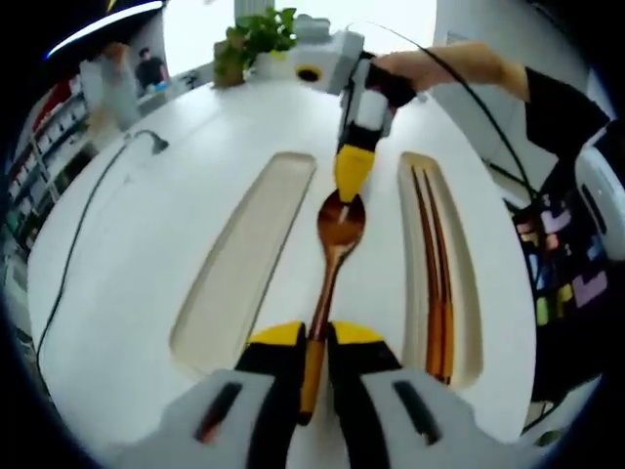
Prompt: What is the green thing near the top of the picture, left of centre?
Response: A leafy plant

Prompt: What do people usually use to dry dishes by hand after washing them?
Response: A dish towel

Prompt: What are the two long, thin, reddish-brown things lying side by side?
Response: They are a pair of chopsticks.

Prompt: please estimate depth for the brown wooden spoon near (334,234)
I need it in meters. Tell me briefly.
Response: That's 0.156m.

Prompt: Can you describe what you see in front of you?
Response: My gripper is reaching over a white table toward a wooden spoon, which a second gripper held by a person is also touching, with long shallow trays on either side.

Prompt: Tell me if the surface at (267,67) is nearer to the camera than 0.4m. (Y/N)
Response: N

Prompt: Depth of the surface at (305,68) from the viewer? I need it in meters. Tell me briefly.
Response: It's roughly 0.149m from the lens.

